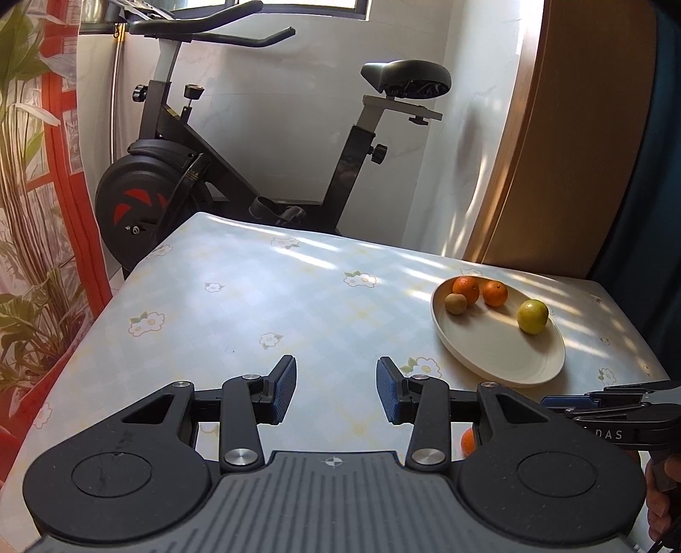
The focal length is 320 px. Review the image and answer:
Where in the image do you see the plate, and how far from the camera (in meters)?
(502, 352), 0.348 meters

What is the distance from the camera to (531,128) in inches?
16.09

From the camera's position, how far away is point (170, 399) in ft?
0.278

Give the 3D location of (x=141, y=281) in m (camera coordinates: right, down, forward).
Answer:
(-0.258, -0.008, 0.371)

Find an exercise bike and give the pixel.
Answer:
(179,170)

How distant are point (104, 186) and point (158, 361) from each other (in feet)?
2.784

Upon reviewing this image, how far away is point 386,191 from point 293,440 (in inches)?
39.91

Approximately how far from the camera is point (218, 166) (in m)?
0.788

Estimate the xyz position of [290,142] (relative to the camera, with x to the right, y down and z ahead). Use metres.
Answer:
(-0.151, -0.503, 1.016)

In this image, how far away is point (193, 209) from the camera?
836mm

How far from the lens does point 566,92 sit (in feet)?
1.158

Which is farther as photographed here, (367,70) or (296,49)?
(296,49)

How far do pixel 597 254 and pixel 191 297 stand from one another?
2.626ft

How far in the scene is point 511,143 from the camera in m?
0.448

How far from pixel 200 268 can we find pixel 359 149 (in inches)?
21.04

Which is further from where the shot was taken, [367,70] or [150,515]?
[367,70]

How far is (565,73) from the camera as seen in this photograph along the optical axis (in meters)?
0.333

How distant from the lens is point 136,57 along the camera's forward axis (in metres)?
0.765

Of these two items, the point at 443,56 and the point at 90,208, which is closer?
the point at 90,208
